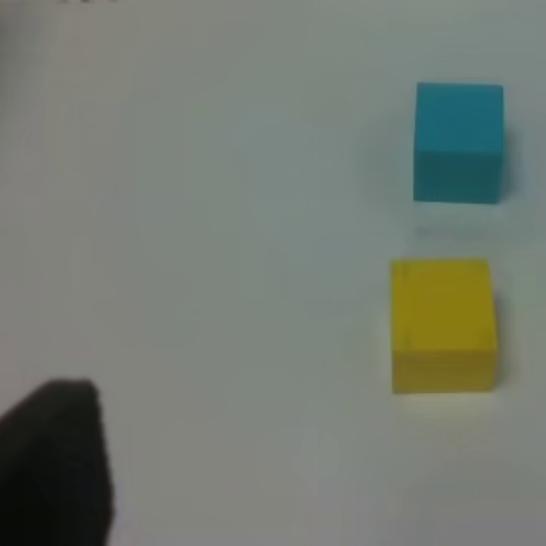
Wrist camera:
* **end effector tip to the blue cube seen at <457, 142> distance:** 29.4 centimetres
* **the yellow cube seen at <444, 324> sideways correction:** 2.0 centimetres to the right
